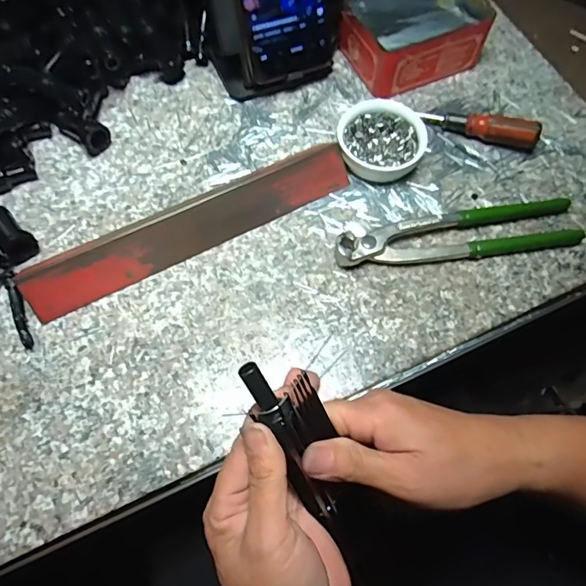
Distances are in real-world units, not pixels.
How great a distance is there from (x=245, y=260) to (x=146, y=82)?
8.38 inches

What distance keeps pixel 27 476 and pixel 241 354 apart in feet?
0.507

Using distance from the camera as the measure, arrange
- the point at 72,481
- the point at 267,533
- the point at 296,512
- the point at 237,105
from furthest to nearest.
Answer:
the point at 237,105 > the point at 72,481 > the point at 296,512 > the point at 267,533

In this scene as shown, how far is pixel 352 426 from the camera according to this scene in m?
0.247

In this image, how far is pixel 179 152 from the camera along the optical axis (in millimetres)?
415

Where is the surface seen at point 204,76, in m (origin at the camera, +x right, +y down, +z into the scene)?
(-0.083, -0.202, 0.456)

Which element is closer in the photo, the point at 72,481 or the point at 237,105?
the point at 72,481

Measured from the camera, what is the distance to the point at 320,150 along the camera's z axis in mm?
388

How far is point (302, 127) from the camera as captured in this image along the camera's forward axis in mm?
430

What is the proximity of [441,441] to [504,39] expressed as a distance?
445 mm

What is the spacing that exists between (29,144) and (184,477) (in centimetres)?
31.3

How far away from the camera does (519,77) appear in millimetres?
464

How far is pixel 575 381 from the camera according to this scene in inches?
32.41

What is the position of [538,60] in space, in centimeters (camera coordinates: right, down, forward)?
(24.8, -23.3, 47.7)

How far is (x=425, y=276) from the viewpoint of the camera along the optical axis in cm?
36.5

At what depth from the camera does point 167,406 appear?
0.317 m

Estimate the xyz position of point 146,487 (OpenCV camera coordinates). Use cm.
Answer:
(-9.3, 12.5, 29.4)

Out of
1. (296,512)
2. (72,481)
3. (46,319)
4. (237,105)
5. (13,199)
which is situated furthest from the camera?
(237,105)

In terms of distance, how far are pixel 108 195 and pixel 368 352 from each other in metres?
0.247

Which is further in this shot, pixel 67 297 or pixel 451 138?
pixel 451 138

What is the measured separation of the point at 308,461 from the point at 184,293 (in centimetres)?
17.1

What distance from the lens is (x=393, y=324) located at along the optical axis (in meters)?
0.345

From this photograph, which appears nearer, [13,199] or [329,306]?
[329,306]
